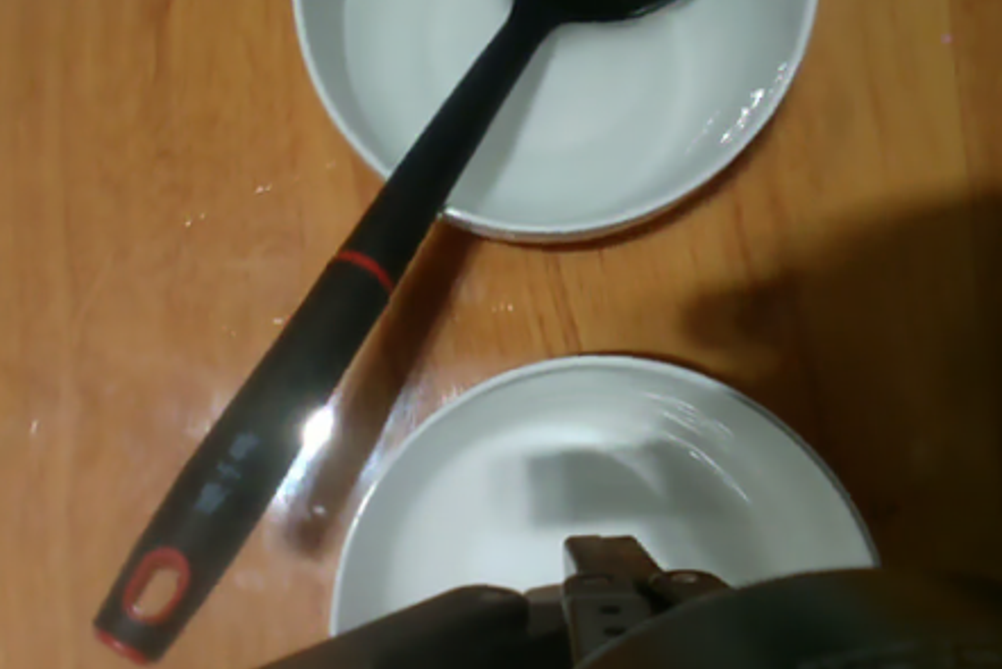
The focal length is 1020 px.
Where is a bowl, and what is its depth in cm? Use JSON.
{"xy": [599, 445], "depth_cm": 40.5}
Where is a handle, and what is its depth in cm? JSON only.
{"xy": [205, 518], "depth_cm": 27.6}
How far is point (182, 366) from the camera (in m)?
0.43
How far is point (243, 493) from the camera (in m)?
0.28
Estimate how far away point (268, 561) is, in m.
0.42
